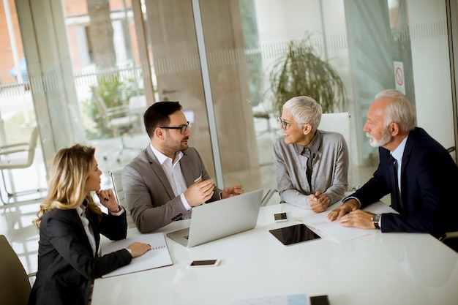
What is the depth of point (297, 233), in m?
2.330
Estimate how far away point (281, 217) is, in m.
2.559
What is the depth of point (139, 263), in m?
2.271
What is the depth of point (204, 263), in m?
2.094
